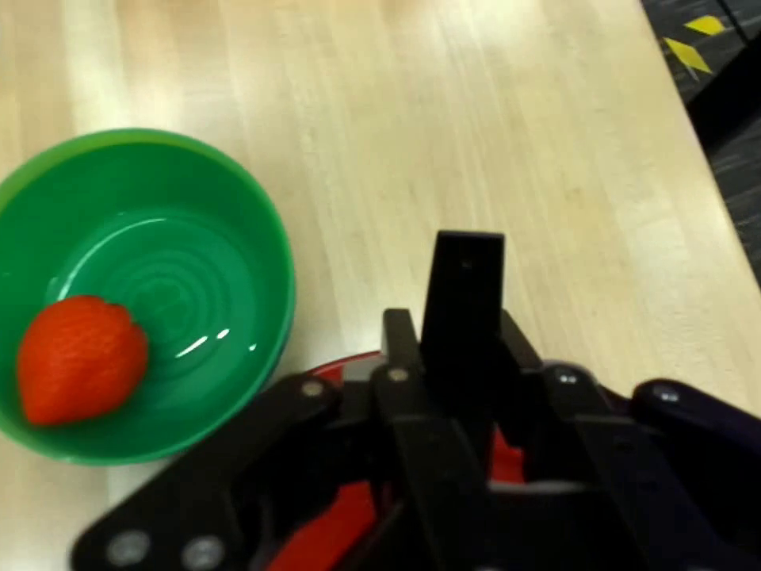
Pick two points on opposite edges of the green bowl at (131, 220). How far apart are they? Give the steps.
Real size ≈ 12.4 cm
Opposite edges: (98, 132), (140, 461)
Size in the image = √((140 − 98)² + (461 − 132)²) = 332 px
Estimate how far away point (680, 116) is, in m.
0.278
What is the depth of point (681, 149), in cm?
27.3
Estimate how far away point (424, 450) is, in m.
0.093
